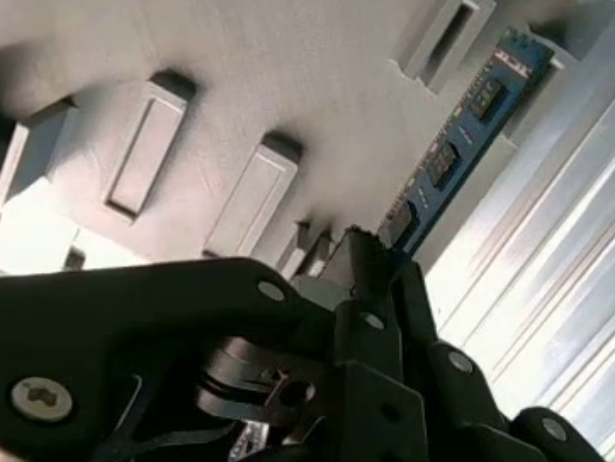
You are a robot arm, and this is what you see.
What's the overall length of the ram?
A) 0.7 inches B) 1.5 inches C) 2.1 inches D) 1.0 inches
C) 2.1 inches

